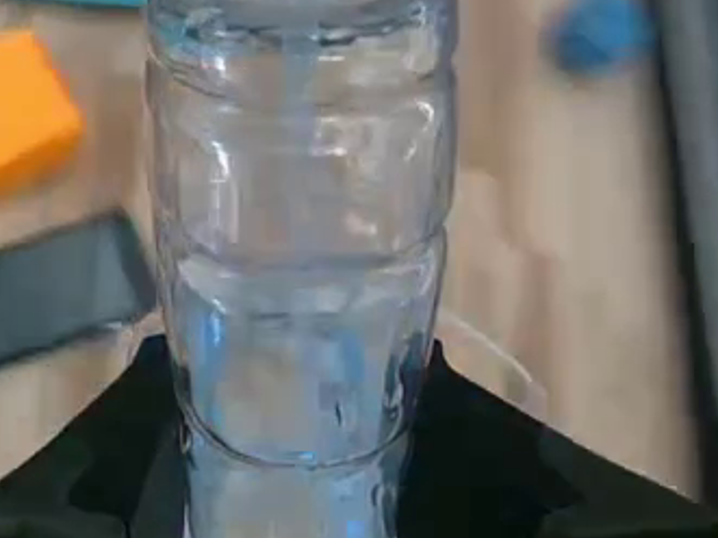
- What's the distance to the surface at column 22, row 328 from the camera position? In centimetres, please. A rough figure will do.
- 40 centimetres
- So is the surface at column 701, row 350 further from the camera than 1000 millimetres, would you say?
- no
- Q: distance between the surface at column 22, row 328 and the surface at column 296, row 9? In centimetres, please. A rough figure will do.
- 39 centimetres
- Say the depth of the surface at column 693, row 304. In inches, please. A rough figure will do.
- 23 inches
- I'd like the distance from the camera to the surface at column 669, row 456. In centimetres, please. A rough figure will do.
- 54 centimetres
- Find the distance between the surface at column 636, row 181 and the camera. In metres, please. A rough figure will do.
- 0.60 metres
